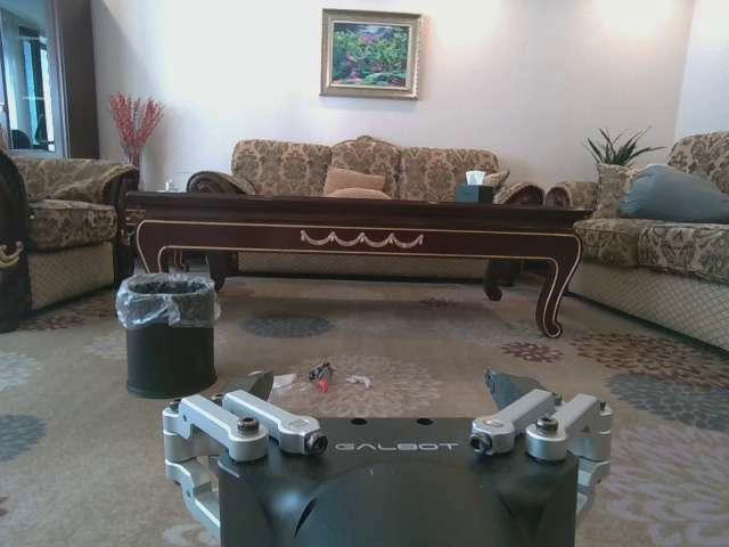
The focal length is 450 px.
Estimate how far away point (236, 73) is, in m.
3.547
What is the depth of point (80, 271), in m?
1.985
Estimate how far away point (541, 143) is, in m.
3.669
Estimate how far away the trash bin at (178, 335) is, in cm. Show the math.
Physical size ≈ 20.7 cm
Opposite edges: (127, 335), (213, 335)
Apparent size = 213 - 127 = 86 px
Distance = focal length * physical size / apparent size = 450 * 20.7 / 86 = 108.3 cm
